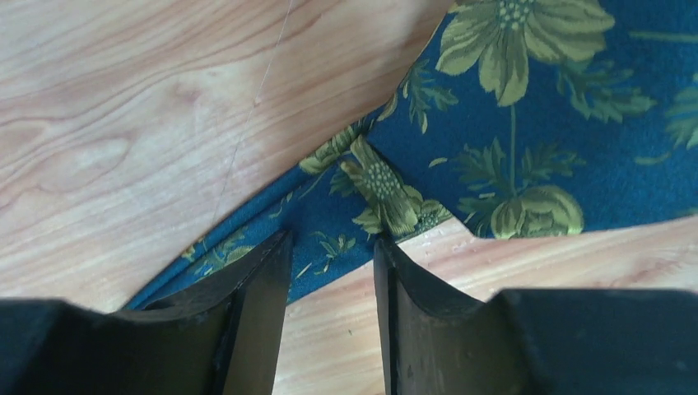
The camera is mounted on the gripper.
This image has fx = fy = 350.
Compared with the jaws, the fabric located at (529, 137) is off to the right.
